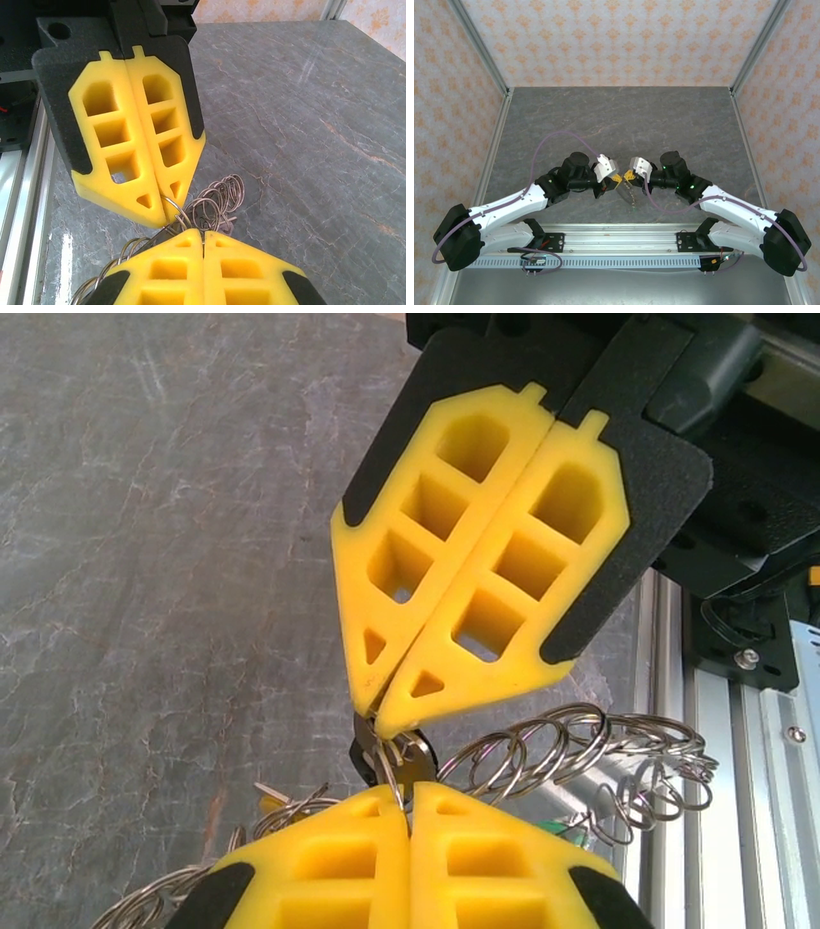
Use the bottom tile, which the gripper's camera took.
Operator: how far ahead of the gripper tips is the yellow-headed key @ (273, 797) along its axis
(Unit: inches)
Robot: 4.3 inches
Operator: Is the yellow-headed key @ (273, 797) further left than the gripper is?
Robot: Yep
